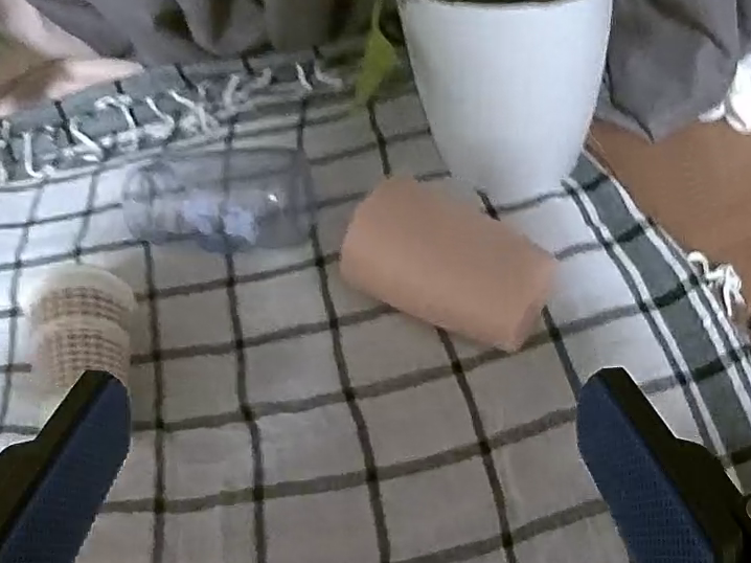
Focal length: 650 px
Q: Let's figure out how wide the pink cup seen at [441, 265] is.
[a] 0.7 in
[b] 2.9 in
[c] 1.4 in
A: b
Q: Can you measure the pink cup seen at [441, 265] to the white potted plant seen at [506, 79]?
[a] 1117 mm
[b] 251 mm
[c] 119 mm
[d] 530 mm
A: c
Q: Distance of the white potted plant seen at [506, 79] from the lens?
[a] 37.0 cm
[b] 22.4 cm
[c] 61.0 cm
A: a
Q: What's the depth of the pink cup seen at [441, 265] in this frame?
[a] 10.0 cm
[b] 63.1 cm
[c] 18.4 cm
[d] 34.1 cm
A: d
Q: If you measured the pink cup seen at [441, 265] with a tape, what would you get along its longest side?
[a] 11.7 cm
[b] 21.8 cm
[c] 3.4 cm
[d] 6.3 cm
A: a
